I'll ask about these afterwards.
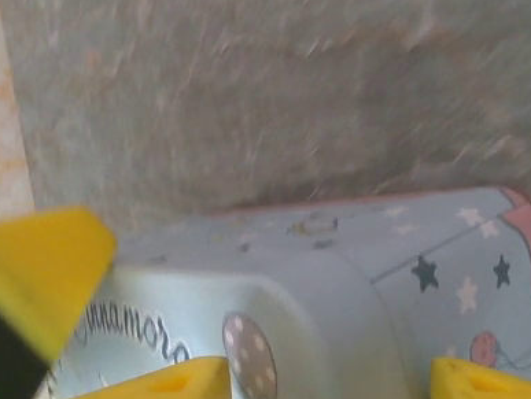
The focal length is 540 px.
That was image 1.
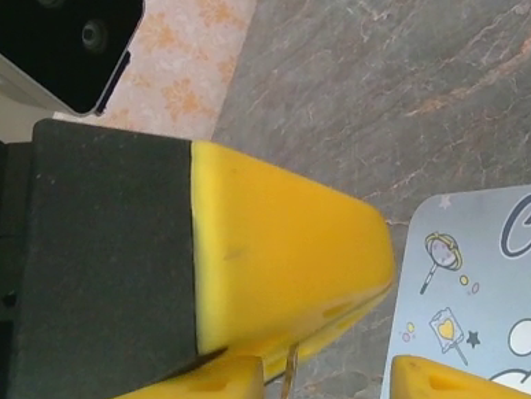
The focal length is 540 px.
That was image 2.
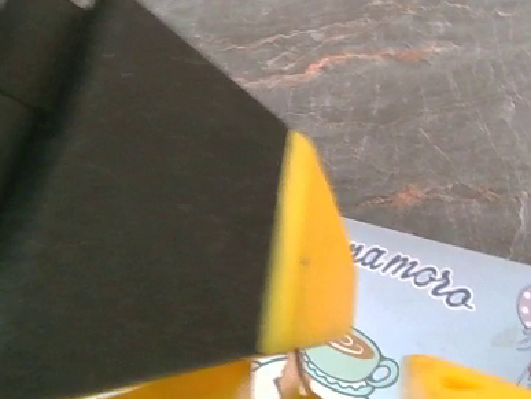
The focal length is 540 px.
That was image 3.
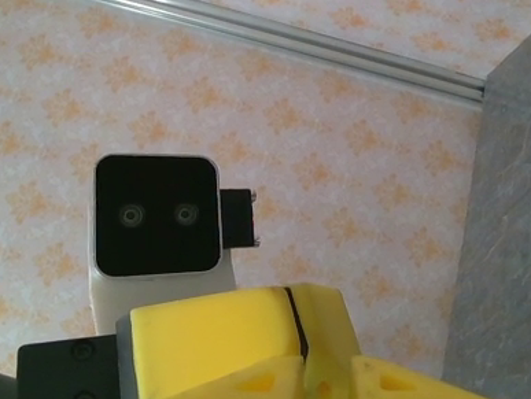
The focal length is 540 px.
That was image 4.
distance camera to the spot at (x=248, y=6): 0.786 metres
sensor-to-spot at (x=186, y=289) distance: 0.186 metres
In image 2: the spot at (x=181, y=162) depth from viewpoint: 0.091 metres
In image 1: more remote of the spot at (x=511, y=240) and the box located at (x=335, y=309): the spot at (x=511, y=240)
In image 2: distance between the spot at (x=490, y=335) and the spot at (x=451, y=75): 0.216 metres
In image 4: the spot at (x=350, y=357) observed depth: 0.109 metres
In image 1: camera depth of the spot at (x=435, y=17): 0.131 metres
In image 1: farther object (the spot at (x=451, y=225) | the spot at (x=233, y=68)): the spot at (x=233, y=68)
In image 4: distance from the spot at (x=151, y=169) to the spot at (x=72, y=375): 0.069 metres
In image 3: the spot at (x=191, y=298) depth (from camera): 0.069 metres
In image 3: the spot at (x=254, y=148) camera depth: 0.081 metres
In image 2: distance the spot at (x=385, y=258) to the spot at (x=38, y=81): 0.094 metres
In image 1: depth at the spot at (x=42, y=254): 0.125 metres
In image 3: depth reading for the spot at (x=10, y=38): 0.072 metres
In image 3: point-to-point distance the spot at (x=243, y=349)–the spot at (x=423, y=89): 0.280 metres
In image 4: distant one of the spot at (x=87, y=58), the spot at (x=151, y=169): the spot at (x=87, y=58)
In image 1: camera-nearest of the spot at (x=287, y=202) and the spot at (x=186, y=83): the spot at (x=287, y=202)
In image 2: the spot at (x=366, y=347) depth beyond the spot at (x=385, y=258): 0.236 metres
